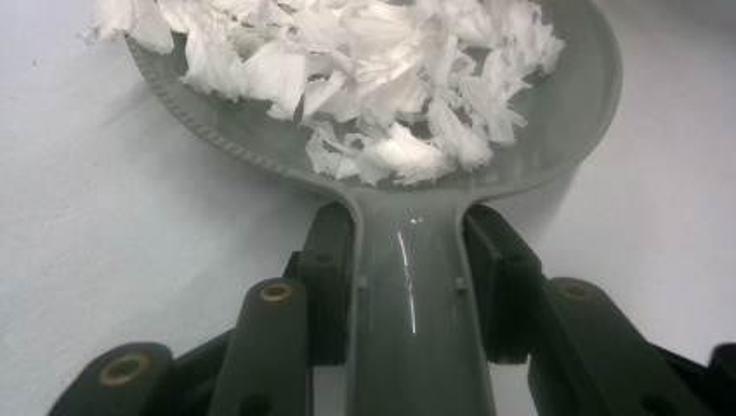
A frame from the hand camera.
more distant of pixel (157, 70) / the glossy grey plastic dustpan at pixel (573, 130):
The glossy grey plastic dustpan at pixel (573, 130)
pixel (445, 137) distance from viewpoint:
10.5 centimeters
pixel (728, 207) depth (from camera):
16.2 centimeters
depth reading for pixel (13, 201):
11.5 centimeters
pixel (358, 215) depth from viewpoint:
8.7 centimeters
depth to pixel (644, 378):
4.8 centimeters
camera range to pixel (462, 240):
8.2 centimeters
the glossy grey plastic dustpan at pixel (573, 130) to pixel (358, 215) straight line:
7.4 centimeters
